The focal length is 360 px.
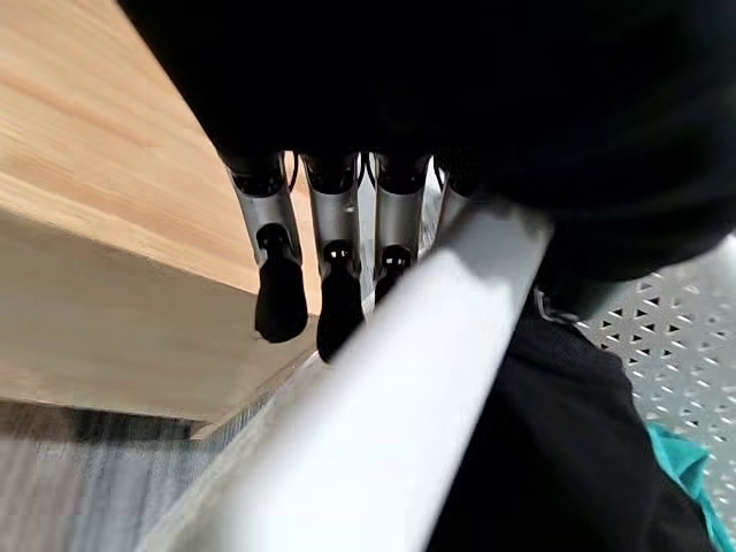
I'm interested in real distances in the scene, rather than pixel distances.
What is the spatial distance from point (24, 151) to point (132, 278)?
92 millimetres

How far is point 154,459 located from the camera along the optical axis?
535mm

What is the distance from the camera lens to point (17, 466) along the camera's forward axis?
0.436m

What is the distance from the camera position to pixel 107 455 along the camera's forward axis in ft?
1.643

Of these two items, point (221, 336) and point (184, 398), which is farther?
point (184, 398)

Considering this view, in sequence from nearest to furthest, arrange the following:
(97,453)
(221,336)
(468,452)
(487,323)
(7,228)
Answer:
(487,323), (468,452), (7,228), (221,336), (97,453)

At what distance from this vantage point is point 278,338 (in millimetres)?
122

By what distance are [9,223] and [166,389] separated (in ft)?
0.765

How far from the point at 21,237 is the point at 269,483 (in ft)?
0.761

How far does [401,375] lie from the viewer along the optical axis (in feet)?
0.237

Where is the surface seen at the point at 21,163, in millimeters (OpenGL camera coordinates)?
(-202, 76, -201)

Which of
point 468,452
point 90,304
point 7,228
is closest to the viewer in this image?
point 468,452

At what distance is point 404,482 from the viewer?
0.065m

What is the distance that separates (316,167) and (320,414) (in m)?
0.076

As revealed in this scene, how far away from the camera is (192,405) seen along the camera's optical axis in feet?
1.391

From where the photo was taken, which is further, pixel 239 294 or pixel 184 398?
pixel 184 398

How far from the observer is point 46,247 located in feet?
0.667

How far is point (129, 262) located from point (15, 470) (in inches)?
16.96

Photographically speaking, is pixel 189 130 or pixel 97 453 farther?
pixel 97 453

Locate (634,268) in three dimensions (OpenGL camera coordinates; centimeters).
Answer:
(6.2, 0.7, -8.6)

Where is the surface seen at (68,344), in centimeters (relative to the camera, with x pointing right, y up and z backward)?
(-24.2, -3.7, -28.2)

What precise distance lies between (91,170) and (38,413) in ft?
1.416

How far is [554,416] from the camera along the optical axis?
11.8 cm
